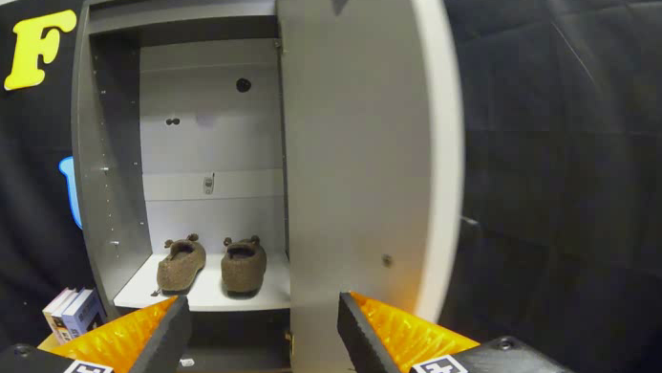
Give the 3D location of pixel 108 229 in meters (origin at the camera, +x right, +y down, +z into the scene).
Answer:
(-0.408, 0.101, 0.474)

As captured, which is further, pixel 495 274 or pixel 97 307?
pixel 495 274

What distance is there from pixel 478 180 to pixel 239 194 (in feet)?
2.561

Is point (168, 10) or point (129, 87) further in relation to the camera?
point (129, 87)

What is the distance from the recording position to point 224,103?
690mm

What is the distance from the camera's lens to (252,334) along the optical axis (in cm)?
66.4

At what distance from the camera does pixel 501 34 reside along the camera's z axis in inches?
30.53

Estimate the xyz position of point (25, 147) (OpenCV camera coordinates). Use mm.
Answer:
(-902, -118, 597)

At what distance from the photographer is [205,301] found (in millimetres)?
491

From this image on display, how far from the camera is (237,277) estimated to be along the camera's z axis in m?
0.528

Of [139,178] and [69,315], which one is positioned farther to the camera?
[139,178]

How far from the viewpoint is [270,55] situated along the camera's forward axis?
2.279 feet

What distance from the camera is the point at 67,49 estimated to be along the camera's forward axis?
62.0cm

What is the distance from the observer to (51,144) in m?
0.641

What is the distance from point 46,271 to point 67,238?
6.57 inches

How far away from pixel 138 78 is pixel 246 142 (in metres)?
0.332

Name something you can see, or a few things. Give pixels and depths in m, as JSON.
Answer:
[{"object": "grey shoe cabinet", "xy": [107, 135], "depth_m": 0.478}]

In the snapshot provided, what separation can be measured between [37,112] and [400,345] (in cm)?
107.7
